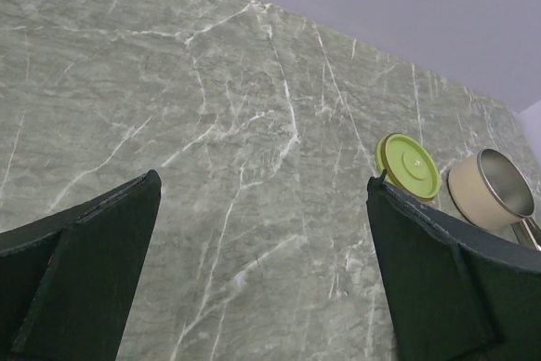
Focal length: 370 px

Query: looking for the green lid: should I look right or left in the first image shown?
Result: right
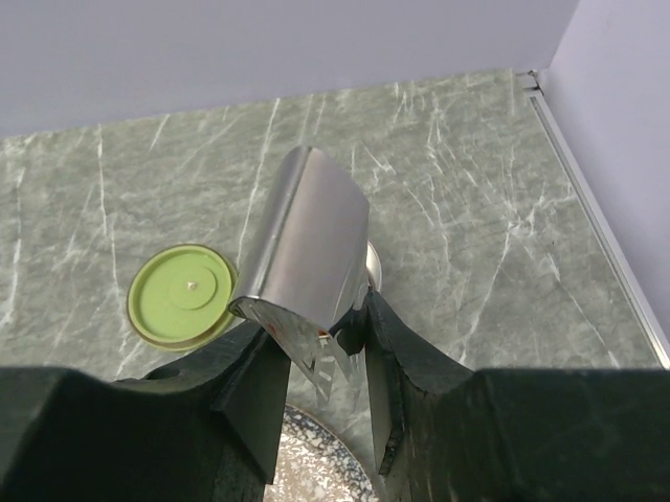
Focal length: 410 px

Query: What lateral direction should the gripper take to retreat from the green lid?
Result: right
